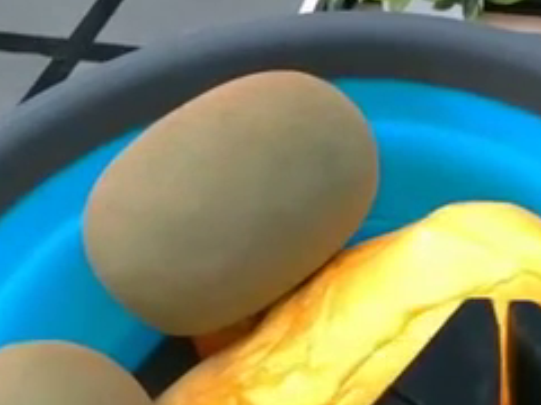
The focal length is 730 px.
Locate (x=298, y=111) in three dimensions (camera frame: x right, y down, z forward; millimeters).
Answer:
(7, -21, 168)

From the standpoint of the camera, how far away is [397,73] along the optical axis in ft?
0.621

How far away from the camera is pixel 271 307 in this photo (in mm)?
179

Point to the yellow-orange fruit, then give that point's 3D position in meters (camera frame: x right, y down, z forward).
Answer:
(384, 329), at (0.025, 0.028, 0.159)

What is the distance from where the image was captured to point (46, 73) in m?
1.967

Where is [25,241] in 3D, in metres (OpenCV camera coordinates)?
(-0.057, 0.010, 0.194)

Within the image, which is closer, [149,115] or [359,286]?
[359,286]

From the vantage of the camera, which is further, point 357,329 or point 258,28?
point 258,28

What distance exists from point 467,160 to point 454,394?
12.3 centimetres

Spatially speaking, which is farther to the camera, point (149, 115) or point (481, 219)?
point (149, 115)

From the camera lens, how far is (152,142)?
0.568 feet

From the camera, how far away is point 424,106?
0.190m

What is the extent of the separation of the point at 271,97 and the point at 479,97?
0.054 metres

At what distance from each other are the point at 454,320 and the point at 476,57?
102 mm

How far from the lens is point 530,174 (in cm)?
17.7

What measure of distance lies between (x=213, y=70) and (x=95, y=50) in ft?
6.170

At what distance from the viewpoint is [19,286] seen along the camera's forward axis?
19.3cm

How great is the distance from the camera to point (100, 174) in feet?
0.598
